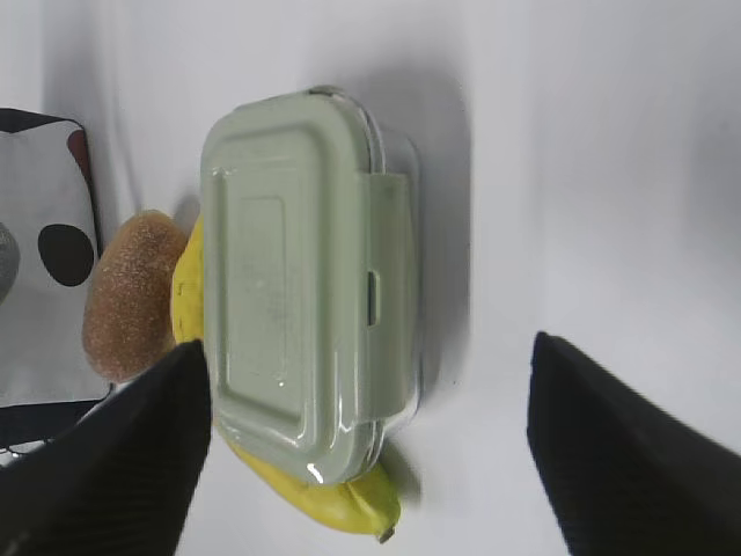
To place the banana located at 364,506 at the bread located at 127,333, the robot would have to move it horizontally to the left in the image.
In image terms, the vertical direction the bread located at 127,333 must move to reach the banana located at 364,506 is down.
